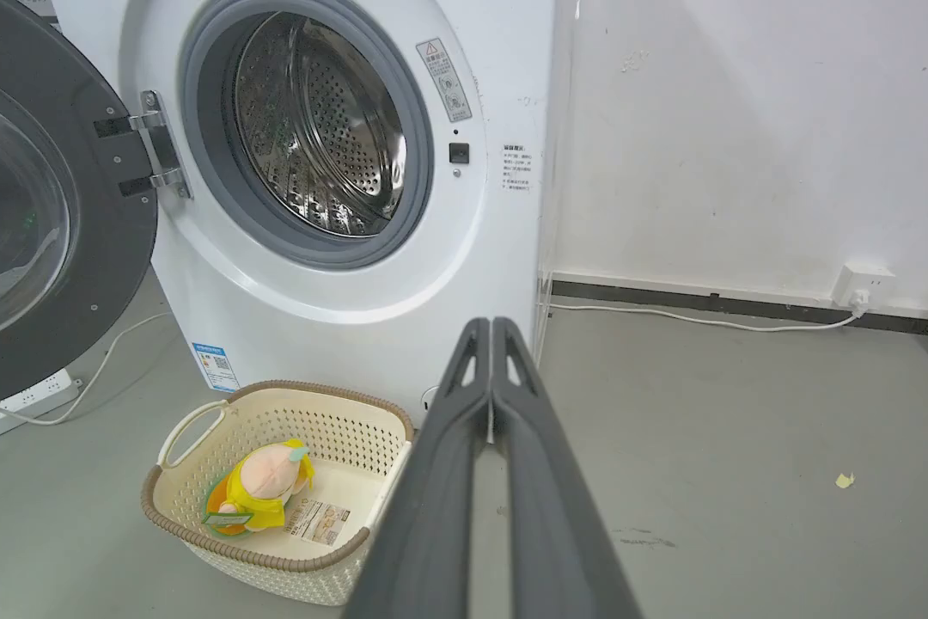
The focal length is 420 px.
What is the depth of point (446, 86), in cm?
43.1
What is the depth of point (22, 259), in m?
0.461
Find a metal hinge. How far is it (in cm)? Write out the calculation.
Pixel: (149, 123)
Opposite edges: (140, 97), (168, 185)
Span in the image = sqrt((168 - 140)^2 + (185 - 97)^2) = 92 px
Actual span: about 11.3 cm
Distance = focal length * actual span / span in the image = 420 * 11.3 / 92 = 51.6 cm
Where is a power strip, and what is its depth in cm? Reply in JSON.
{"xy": [45, 396], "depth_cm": 78.9}
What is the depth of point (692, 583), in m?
0.527
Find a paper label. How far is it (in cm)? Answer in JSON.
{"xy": [316, 521], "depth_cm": 59.1}
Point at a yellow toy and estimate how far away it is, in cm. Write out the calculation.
Pixel: (271, 475)
Opposite edges: (236, 465), (284, 513)
Span in the image = sqrt((284 - 236)^2 + (513 - 465)^2) = 68 px
Actual span: about 8.4 cm
Distance = focal length * actual span / span in the image = 420 * 8.4 / 68 = 51.9 cm
